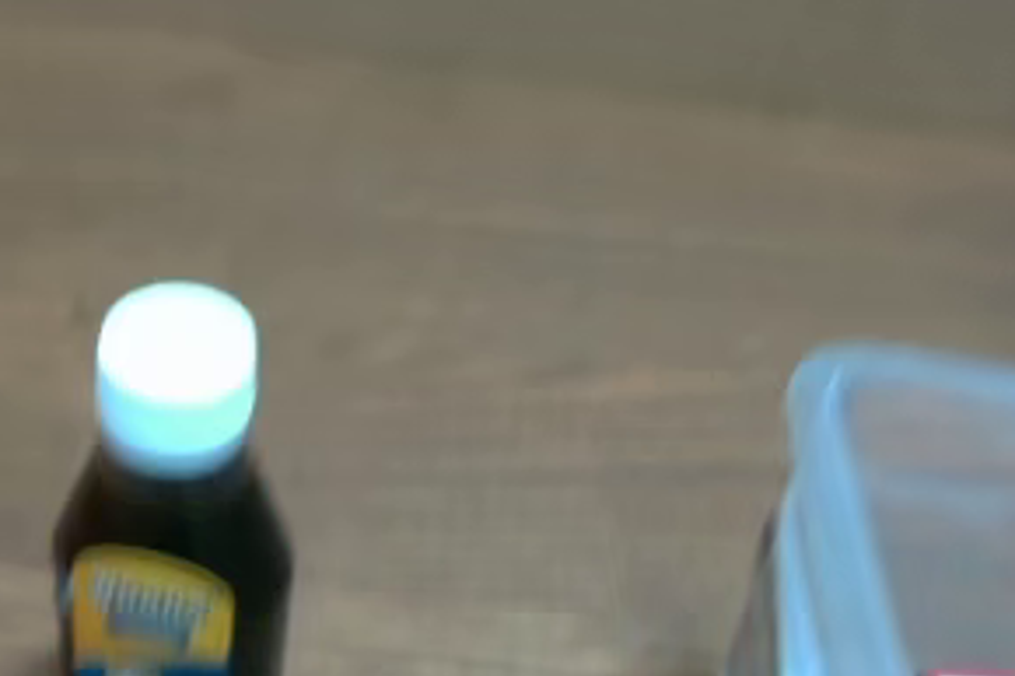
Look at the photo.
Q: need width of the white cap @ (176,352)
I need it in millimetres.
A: ~29mm.
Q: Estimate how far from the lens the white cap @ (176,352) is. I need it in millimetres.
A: ~211mm.
